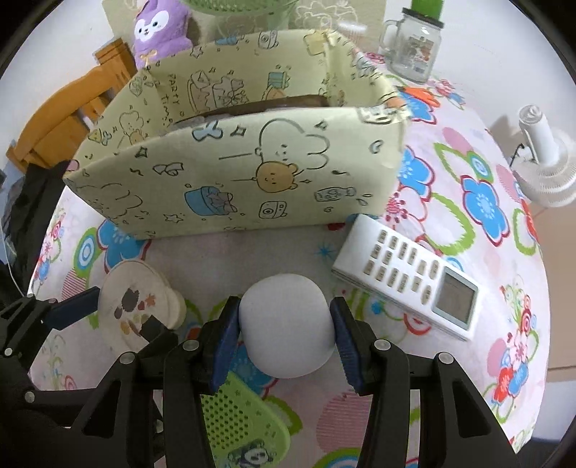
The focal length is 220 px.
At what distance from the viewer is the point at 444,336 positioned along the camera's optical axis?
0.13m

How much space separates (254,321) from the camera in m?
0.11

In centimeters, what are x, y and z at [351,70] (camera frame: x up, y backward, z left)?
(12.4, -11.4, -4.6)

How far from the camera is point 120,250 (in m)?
0.17

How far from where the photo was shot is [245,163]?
3.63 inches

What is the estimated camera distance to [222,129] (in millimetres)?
74

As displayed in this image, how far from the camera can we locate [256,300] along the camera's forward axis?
0.11m

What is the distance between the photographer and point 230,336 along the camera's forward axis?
9.3 centimetres

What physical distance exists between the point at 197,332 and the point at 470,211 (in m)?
0.27

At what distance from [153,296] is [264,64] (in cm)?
21.5

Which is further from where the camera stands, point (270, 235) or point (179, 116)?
point (179, 116)

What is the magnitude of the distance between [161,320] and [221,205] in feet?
0.27

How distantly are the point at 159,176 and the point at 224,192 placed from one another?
35mm

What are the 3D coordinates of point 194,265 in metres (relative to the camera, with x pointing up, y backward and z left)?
(-0.014, -0.158, 0.070)

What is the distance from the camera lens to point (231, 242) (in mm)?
163

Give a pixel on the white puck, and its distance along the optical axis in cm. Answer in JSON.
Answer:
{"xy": [286, 326], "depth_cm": 10.4}

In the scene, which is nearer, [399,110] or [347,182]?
[399,110]

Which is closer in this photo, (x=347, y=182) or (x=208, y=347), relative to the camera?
(x=208, y=347)
